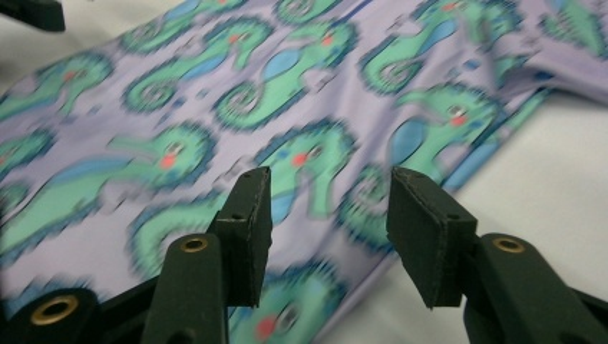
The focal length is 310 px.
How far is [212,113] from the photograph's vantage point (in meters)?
0.196

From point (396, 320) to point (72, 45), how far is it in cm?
32.8

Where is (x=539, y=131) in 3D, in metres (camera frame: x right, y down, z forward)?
(0.119, -0.020, 0.155)

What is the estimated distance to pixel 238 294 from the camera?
7.6 cm

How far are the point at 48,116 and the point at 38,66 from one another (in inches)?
3.01

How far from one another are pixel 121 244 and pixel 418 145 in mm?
153

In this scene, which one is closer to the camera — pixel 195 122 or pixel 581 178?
pixel 581 178

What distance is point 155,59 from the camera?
23.9cm

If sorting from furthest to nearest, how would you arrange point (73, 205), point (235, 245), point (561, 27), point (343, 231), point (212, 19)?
point (212, 19), point (561, 27), point (73, 205), point (343, 231), point (235, 245)

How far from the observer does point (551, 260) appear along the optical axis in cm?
12.1

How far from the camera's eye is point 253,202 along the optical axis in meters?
0.081

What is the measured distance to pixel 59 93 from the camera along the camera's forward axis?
0.756 ft

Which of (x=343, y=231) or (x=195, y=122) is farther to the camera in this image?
(x=195, y=122)

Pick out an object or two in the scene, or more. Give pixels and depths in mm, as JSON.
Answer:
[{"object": "cloth", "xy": [287, 86], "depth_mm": 199}]

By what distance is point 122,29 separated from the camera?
0.275 m

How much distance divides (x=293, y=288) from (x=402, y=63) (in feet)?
0.494

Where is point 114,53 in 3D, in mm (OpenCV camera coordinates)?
(-155, -97, 253)

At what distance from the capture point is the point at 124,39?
0.264 meters
